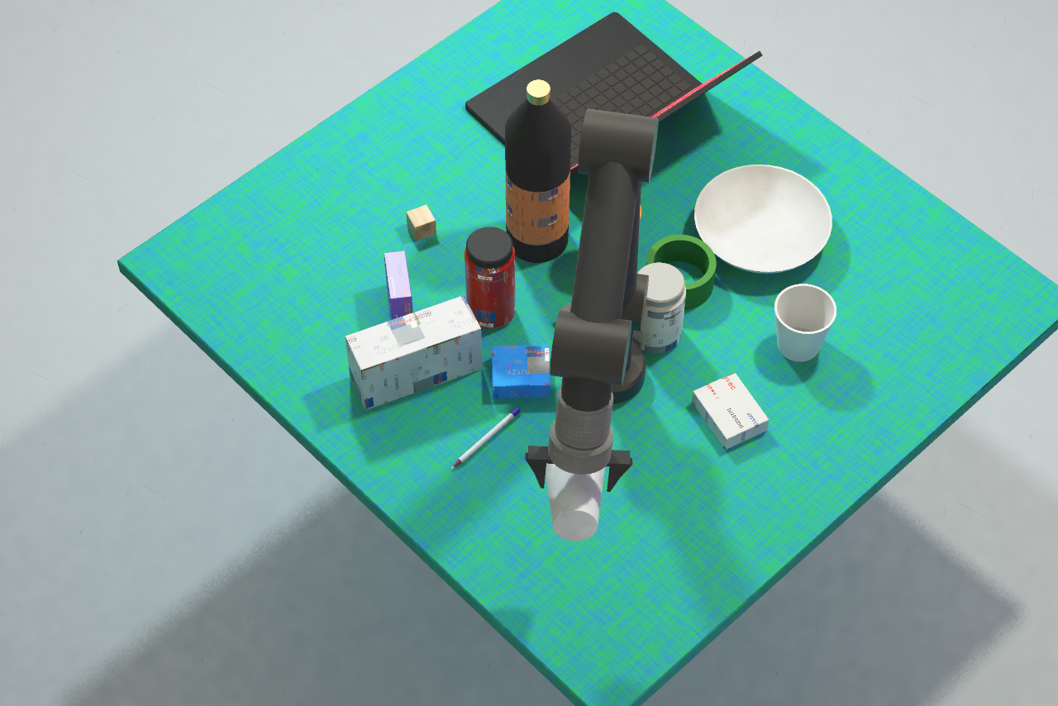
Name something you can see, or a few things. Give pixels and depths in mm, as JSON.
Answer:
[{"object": "cube", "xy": [421, 222], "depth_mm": 2812}, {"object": "jar", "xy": [490, 277], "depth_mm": 2643}]

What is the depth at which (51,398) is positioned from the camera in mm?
3454

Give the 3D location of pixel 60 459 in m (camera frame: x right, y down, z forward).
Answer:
(-0.791, 0.179, 3.384)

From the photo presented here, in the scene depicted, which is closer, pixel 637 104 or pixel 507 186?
pixel 507 186

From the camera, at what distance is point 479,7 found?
399.4 centimetres

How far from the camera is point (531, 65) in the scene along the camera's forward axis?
3.011 m

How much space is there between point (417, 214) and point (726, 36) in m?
1.324

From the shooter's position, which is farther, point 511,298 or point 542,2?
point 542,2

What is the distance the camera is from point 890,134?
149.74 inches

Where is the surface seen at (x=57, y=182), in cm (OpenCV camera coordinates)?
(-87.8, -31.8, 373.2)

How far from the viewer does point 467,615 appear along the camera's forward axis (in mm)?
3216

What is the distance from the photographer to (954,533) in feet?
10.839

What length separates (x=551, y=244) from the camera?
9.138 feet

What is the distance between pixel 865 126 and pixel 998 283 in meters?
1.075

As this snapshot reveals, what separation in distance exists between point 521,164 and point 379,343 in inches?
11.91

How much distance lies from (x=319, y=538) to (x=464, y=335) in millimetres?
790

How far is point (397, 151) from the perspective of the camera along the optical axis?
9.610 feet

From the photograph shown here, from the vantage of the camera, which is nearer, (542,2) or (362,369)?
(362,369)
